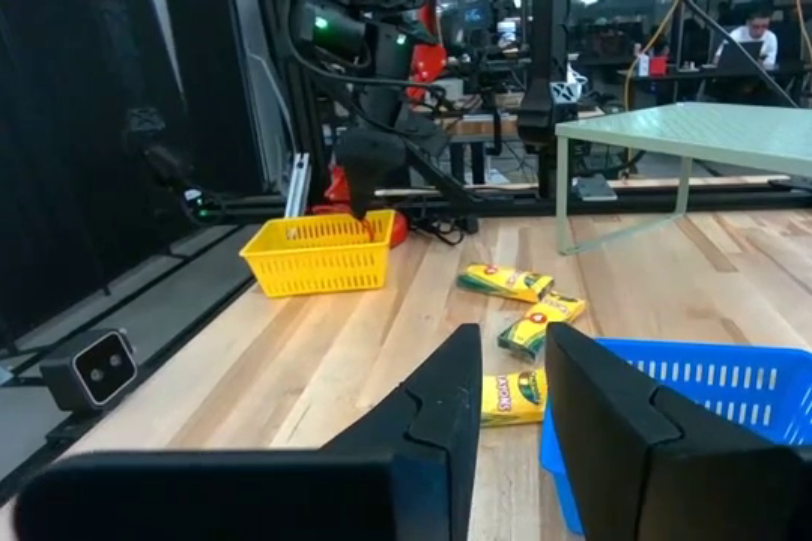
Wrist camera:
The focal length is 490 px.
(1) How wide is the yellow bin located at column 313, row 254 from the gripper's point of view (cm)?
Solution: 14.4
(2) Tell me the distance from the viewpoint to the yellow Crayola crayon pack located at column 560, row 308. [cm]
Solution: 42.8
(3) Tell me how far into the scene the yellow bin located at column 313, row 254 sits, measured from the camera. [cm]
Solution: 50.0
